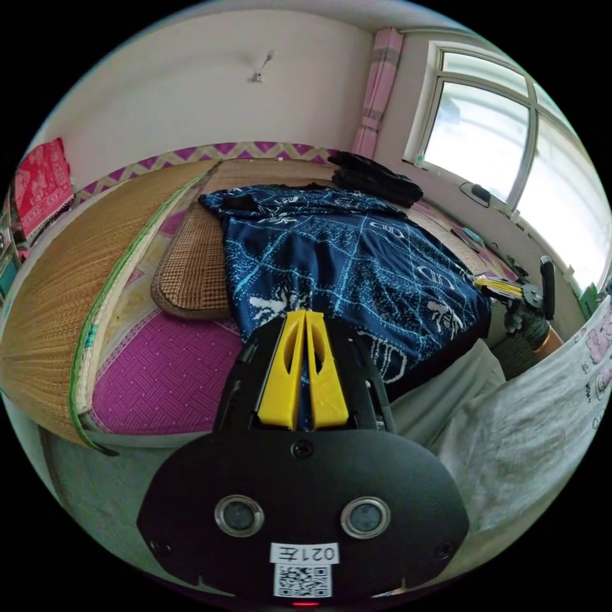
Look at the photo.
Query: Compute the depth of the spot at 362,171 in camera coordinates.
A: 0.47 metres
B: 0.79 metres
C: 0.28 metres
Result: B
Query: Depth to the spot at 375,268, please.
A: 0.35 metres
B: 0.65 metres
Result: A
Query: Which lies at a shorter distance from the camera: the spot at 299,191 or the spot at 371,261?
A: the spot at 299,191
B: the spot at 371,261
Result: B
